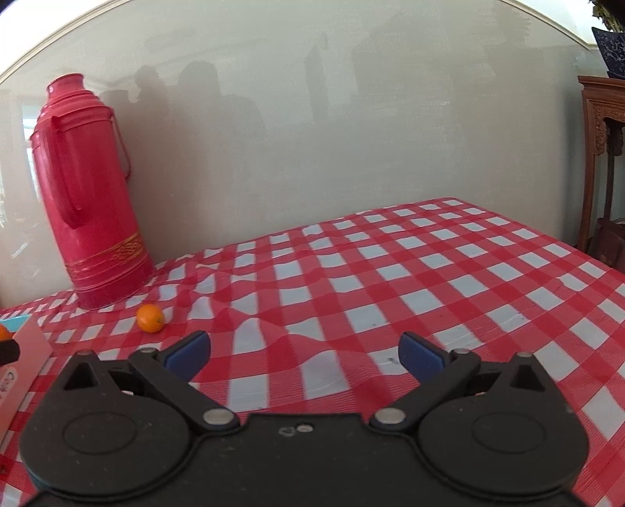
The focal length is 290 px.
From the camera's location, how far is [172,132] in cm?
42.7

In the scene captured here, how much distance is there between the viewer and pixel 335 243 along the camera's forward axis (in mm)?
415

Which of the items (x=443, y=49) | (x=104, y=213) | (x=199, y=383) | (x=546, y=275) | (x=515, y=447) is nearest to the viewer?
(x=515, y=447)

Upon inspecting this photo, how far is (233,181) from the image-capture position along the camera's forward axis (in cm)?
48.1

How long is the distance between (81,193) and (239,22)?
38.6 cm

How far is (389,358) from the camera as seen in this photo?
7.57 inches

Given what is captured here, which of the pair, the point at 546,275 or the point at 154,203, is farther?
the point at 154,203

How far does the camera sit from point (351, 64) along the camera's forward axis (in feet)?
1.420

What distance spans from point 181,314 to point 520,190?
2.616ft

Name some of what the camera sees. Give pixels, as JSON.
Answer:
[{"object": "carved wooden cabinet", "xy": [589, 143]}]

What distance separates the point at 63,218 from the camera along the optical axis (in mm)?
288

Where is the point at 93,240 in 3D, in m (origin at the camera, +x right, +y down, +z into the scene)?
(-0.298, -0.034, 0.329)

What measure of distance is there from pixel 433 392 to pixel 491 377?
0.029 m

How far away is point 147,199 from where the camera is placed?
46.0 cm

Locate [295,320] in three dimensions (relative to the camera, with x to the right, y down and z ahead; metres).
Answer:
(-0.009, 0.051, 0.264)

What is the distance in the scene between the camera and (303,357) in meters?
0.211

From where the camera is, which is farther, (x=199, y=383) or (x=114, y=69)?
(x=114, y=69)

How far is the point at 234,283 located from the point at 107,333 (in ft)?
0.584
